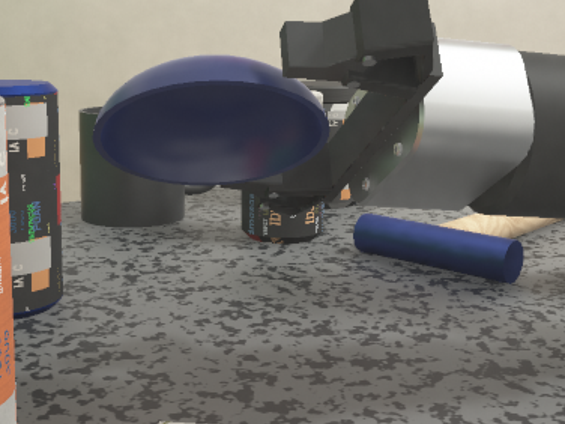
- range offset the hammer @ [451, 242] behind the spot at [370, 106]: 20.2 cm
- depth of the spot at [553, 193]: 35.6 cm
- the bowl @ [211, 122] distance from viewpoint: 36.5 cm
- the spot at [537, 106] or the spot at [86, 173] nearer camera: The spot at [537, 106]
